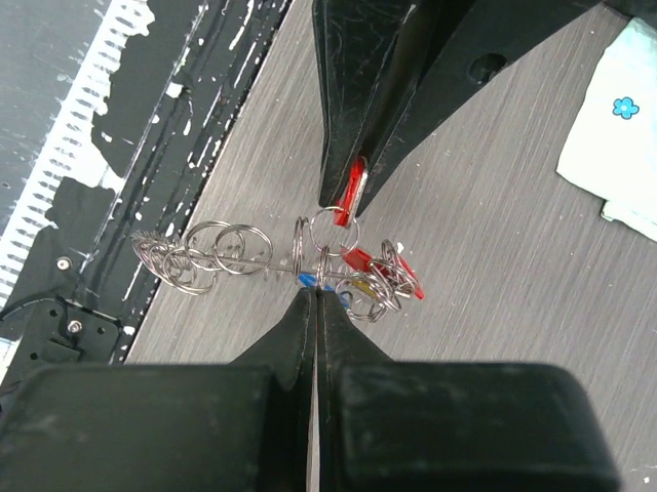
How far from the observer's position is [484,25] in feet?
0.277

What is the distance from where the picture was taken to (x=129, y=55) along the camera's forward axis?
13.35 inches

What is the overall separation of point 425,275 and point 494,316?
0.091 metres

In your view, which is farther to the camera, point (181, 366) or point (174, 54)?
point (174, 54)

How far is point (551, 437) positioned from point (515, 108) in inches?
17.69

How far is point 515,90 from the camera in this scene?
40.8 cm

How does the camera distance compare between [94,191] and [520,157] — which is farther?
[520,157]

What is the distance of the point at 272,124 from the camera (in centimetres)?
36.7

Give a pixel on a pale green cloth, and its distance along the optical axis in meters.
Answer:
[616,144], 0.428 meters

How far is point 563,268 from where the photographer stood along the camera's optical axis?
434mm

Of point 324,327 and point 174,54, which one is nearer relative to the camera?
point 324,327

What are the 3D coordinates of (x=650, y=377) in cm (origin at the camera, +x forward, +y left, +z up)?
(46.5, -38.2, -14.8)

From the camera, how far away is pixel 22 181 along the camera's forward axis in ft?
1.088

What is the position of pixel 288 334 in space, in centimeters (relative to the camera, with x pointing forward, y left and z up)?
(9.8, 0.8, -2.0)

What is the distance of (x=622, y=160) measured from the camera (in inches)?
16.90

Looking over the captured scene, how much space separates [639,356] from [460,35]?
1.734ft

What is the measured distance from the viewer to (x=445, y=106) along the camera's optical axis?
0.358 feet

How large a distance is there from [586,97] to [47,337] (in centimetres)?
57.2
